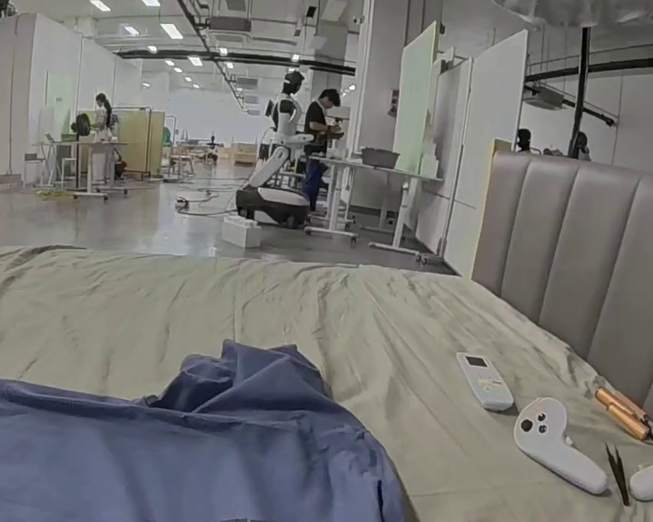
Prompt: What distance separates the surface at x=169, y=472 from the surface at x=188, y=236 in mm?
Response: 3414 millimetres.

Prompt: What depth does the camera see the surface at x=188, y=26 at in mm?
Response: 6617 millimetres.

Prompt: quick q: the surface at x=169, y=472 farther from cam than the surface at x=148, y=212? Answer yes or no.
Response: No.

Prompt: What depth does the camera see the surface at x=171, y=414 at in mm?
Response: 374 millimetres.

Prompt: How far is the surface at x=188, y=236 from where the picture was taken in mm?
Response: 3544 millimetres.

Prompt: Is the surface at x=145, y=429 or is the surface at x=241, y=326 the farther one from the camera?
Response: The surface at x=241, y=326.

